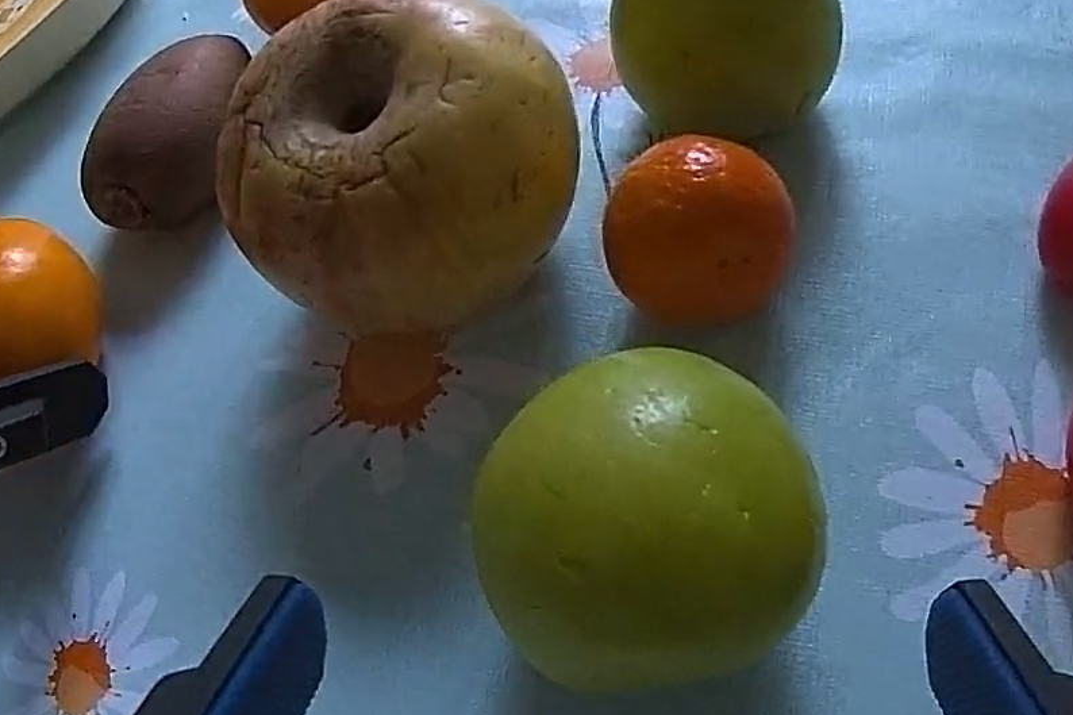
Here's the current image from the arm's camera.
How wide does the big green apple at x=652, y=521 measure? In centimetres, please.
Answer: My estimate is 4.9cm.
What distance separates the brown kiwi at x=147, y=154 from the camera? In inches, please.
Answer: Around 7.2in.
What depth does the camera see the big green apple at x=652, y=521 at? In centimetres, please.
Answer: Around 10.4cm.
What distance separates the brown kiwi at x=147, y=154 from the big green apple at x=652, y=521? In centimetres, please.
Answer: Approximately 16.6cm.
